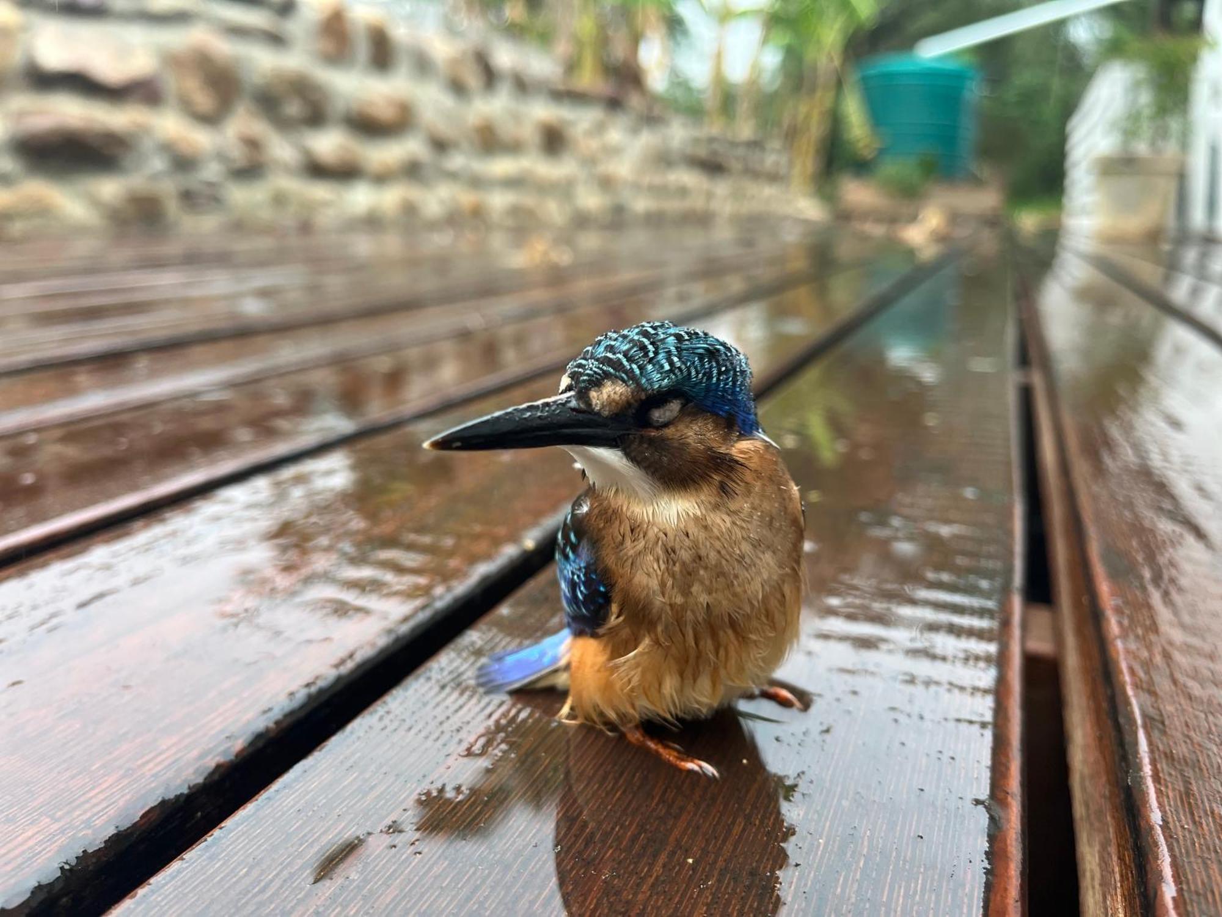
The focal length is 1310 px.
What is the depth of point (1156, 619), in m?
0.24
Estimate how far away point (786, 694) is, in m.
0.23
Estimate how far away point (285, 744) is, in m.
0.21
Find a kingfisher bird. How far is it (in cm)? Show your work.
Pixel: (660, 534)
Edges: (645, 321), (671, 762)
Apparent size = √((671 - 645)² + (762 - 321)²) = 442 px
Physical size ≈ 7.2 cm
Distance from the camera = focal length × physical size / apparent size = 1310 × 7.2 / 442 = 21.3 cm
